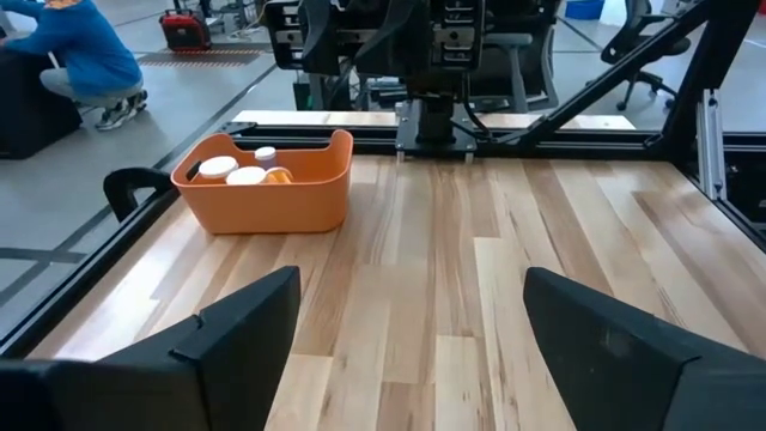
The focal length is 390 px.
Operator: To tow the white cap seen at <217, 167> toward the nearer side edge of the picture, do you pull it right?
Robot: No.
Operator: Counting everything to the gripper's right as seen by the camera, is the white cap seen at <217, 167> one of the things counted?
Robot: No.
